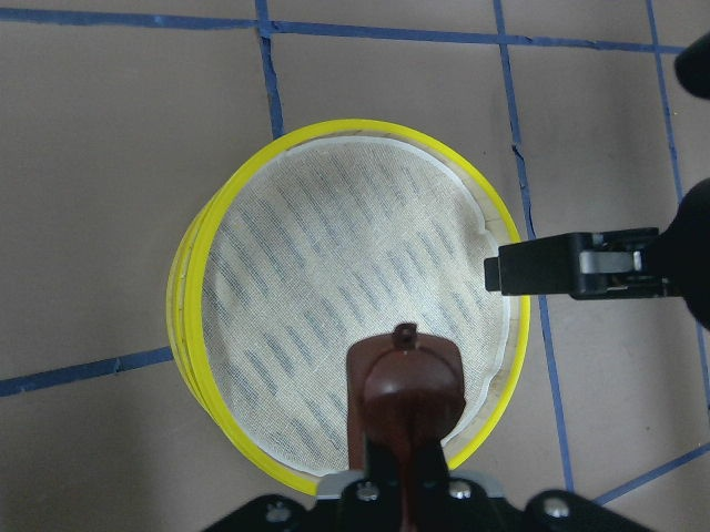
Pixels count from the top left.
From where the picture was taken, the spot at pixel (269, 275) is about 12 inches away.
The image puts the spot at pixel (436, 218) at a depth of 14 inches.
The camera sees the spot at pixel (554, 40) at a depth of 21 inches.
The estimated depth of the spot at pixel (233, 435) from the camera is 10 inches.
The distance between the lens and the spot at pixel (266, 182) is 12 inches.
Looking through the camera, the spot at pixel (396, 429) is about 6 inches away.
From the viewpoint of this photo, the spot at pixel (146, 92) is 14 inches away.
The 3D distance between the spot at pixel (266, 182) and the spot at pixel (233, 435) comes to 6 inches.
